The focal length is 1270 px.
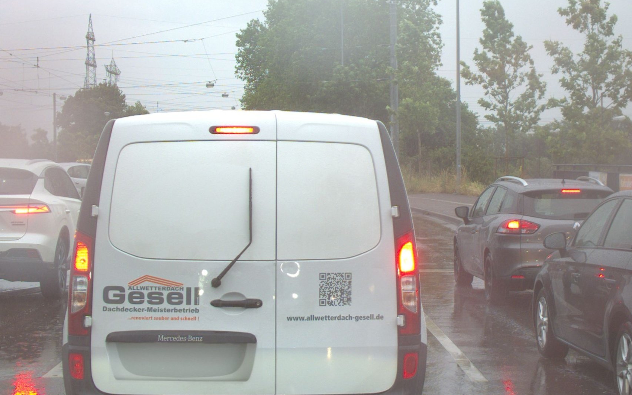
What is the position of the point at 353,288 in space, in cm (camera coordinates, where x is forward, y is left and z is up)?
(578, -17, -41)

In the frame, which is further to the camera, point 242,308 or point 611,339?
point 611,339

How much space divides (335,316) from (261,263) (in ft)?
1.36

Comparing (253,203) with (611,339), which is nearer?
(253,203)

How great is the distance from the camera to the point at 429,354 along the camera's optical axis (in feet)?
19.2

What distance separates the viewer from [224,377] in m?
5.72

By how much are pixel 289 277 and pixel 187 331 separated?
52cm

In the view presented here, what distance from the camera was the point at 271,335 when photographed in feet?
19.0

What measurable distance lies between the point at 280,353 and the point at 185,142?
1.06 metres

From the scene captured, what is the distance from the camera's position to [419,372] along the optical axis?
5.80 metres

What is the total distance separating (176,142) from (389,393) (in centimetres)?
151

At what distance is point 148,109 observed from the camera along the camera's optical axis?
5.76 m

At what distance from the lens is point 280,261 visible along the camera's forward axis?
578 cm

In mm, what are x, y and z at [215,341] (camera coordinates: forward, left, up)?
(5746, 455, -646)

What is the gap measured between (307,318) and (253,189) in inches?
25.0

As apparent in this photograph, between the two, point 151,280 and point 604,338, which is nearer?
point 151,280

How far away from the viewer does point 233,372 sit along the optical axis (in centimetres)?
576

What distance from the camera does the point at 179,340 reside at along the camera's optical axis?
5763 mm

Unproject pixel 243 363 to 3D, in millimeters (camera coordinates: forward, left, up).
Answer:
(5731, 328, -743)

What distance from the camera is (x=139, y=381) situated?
5.74 meters

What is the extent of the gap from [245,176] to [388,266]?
2.56 feet
